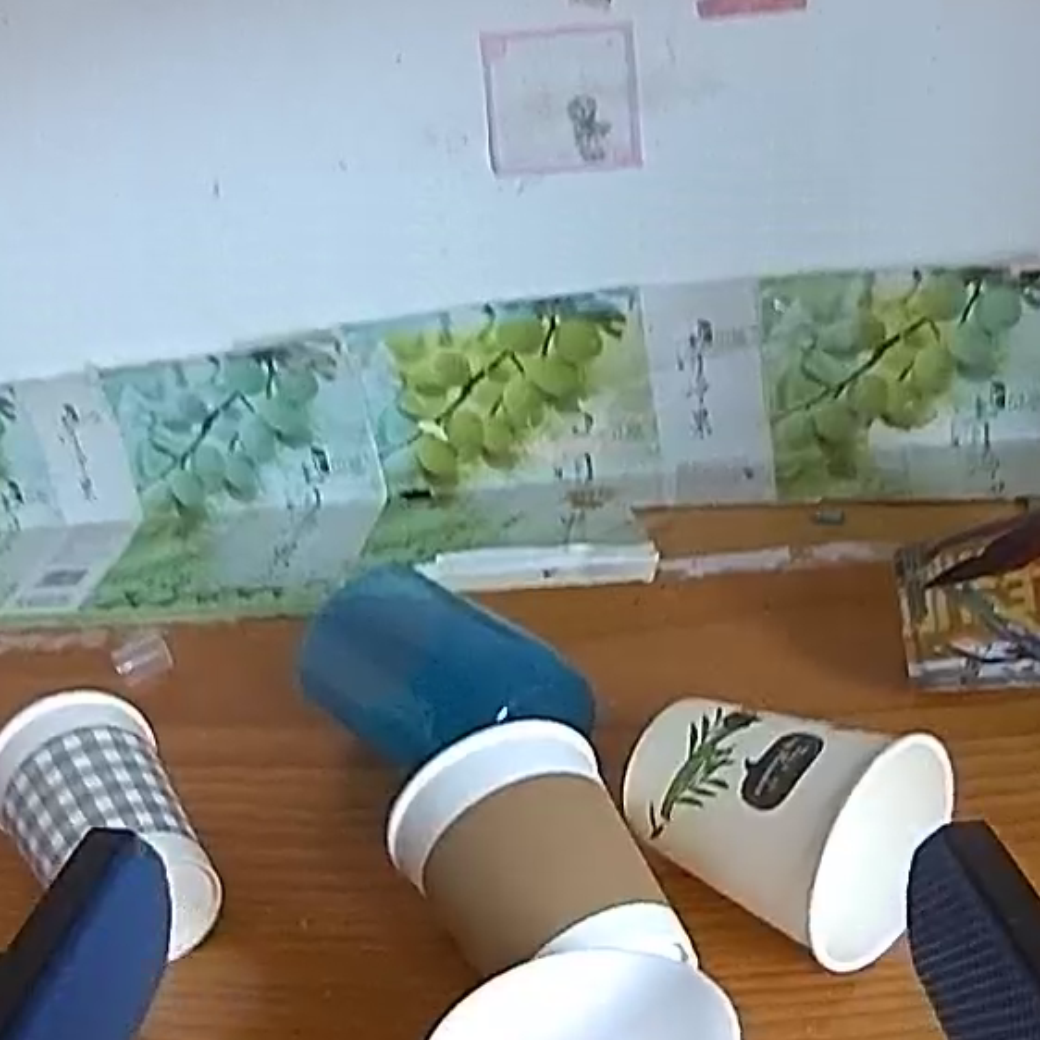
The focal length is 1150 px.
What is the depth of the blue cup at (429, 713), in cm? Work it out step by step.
Real span: about 6.8 cm
Edge pixels: (396, 773), (487, 610)
Span in pixels = sqrt((487 - 396)^2 + (773 - 610)^2) = 187 px
Depth = focal length * real span / span in pixels = 1150 * 6.8 / 187 = 41.8 cm
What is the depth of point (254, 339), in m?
0.591
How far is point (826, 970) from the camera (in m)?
0.322
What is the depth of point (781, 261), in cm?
53.7
